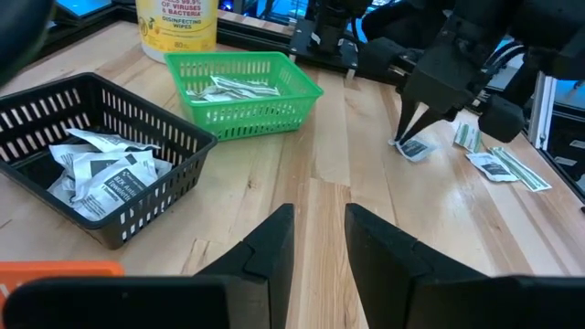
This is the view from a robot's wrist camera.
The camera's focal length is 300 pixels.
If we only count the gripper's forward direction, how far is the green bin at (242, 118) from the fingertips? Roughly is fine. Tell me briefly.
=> Looks like 217 mm.
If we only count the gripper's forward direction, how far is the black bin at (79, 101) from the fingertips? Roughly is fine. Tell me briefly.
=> Looks like 187 mm.
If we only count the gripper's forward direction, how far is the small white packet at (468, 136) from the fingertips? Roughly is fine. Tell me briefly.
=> Looks like 350 mm.
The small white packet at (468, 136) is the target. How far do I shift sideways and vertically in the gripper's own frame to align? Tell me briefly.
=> Go 259 mm to the right and 55 mm down.
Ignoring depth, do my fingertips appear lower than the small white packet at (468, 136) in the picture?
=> Yes.
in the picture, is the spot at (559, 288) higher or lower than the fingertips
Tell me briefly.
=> The spot at (559, 288) is lower in the picture.
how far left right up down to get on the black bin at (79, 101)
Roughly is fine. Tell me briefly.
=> Translate 215 mm to the left and 19 mm up.
